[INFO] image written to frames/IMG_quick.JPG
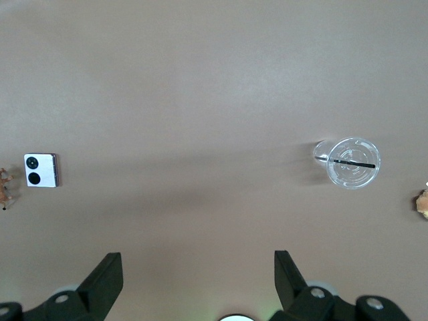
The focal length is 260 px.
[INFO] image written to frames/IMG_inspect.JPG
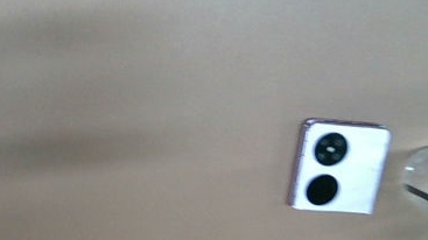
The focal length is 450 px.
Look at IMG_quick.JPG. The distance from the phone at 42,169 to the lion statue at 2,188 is 118 millimeters.
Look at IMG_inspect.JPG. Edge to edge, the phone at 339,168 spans 80 millimeters.
